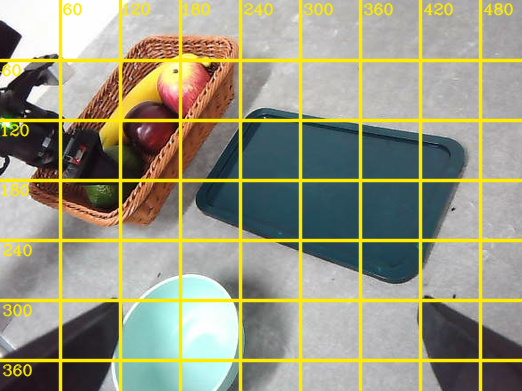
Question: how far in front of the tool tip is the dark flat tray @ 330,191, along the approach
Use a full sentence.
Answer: Along the gripper's pointing direction, the dark flat tray @ 330,191 lies ahead of the fingertips by 30.2 cm.

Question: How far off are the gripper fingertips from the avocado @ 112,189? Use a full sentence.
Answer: Distance from the claw tips to the avocado @ 112,189 is estimated at 39.7 cm.

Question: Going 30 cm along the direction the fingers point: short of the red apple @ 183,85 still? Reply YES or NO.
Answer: YES

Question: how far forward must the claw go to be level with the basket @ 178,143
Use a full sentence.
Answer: For the fingertips to be even with the basket @ 178,143, the arm must advance 35.3 cm.

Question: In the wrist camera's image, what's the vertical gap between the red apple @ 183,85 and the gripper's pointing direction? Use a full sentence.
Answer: The gripper's vertical error to the red apple @ 183,85, expressed in its own frame, is 3.9 cm up.

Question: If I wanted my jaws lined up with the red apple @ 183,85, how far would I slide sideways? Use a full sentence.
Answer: In the left-right direction, the red apple @ 183,85 is displaced from the claw by 10.6 cm to the left.

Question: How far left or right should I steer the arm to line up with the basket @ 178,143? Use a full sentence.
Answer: The left-right offset of the basket @ 178,143 with respect to the end effector is 10.4 cm to the left.

